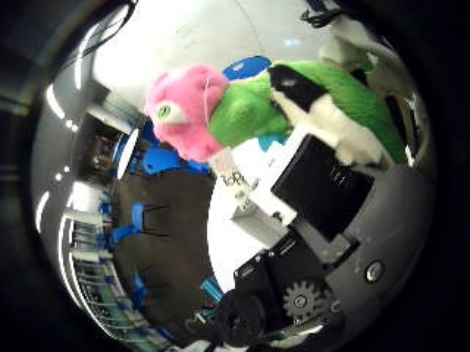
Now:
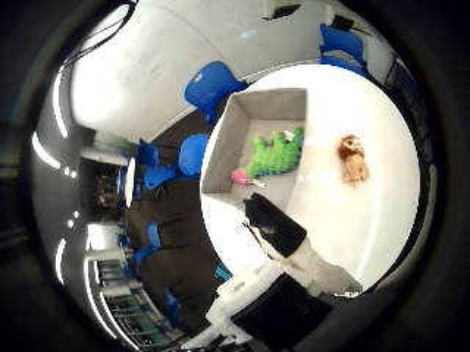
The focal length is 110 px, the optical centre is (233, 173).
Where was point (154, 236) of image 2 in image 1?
[137, 215]
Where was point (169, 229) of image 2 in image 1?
[154, 214]
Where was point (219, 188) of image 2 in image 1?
[247, 212]
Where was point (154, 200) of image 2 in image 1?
[147, 179]
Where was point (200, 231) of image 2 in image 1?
[186, 225]
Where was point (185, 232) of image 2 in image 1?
[170, 222]
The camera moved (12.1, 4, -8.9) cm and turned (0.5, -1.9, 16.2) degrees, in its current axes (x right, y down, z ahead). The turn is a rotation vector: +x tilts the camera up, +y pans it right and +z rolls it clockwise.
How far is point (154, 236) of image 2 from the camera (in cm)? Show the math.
Same point in image 1: (137, 215)
Lens distortion: too large to triangulate
Depth by eye ~ 141.2 cm
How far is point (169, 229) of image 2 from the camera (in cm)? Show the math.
Same point in image 1: (154, 214)
Lens distortion: too large to triangulate
Depth by eye ~ 201.7 cm
